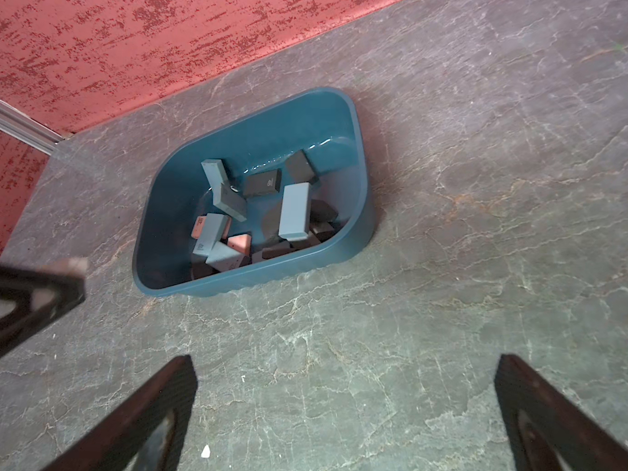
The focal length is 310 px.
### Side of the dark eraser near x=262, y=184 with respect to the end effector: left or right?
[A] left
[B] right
A

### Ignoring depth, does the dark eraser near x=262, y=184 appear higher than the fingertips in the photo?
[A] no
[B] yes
B

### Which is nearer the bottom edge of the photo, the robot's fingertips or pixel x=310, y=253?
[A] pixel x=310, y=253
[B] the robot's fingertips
B

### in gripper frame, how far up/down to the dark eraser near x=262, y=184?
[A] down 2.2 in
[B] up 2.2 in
A

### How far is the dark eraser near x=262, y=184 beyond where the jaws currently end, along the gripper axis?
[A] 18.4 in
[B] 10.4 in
B

